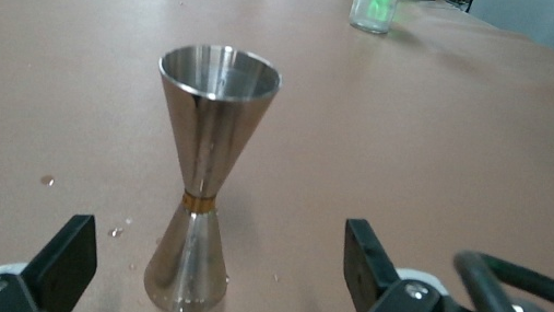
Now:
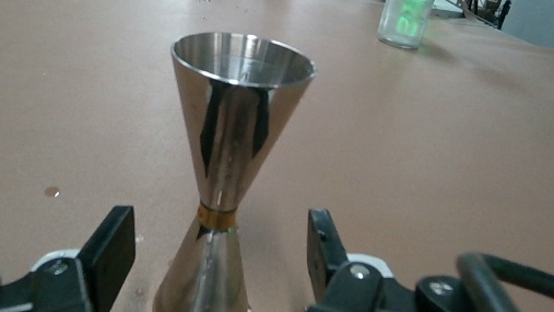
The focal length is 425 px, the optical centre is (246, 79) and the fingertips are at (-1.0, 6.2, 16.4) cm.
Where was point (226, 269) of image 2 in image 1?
[207, 246]
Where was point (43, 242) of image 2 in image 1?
[43, 227]
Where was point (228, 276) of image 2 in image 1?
[209, 252]
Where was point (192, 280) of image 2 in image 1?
[179, 255]
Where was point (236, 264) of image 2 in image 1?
[216, 241]
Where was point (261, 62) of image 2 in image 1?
[237, 71]
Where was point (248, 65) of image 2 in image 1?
[225, 73]
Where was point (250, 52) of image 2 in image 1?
[227, 61]
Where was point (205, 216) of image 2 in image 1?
[189, 202]
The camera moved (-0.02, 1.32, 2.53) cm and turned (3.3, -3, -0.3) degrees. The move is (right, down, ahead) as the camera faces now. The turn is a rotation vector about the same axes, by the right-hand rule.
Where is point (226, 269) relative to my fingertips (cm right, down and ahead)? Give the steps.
Match in image 1: (207, 246)
Lens distortion: small
Without the rotation = (207, 246) rotated by (-3.3, 3, 0.3) degrees = (228, 274)
Shift in y = 274 - 269 = 5 px, too small to triangulate
Estimated depth ≈ 16.6 cm
Right of the camera = (x - centre x) * depth / focal length = (226 - 246) * 16.6 / 425 = -0.8 cm
Down from the camera = (y - centre y) * depth / focal length = (269 - 79) * 16.6 / 425 = 7.4 cm
Offset = (right, down, depth) - fingertips = (-0.8, 7.4, 16.6) - (-1.0, 6.2, 16.4) = (0.2, 1.2, 0.2) cm
Between the fingers? maybe
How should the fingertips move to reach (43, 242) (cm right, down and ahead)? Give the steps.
Match in image 1: (43, 227)
Lens distortion: small
Without the rotation = (43, 227) rotated by (-3.3, 3, 0.3) degrees = (65, 250)
Shift in x = 65 - 43 = 22 px
Pixels from centre = 65 - 246 = -181 px
Depth = (focal length * move right - pixels from centre * move ahead) / shift = (425 * (-0.02) - (-181) * 2.53) / 22 = (-8.5 - (-457.93)) / 22 = 449.43 / 22 = 20.4 cm
Right of the camera ≈ -9.9 cm
Down from the camera ≈ 8.0 cm
Offset = (right, down, depth) - fingertips = (-9.9, 8.0, 20.4) - (-1.0, 6.2, 16.4) = (-8.9, 1.8, 4.0) cm
Between the fingers? no
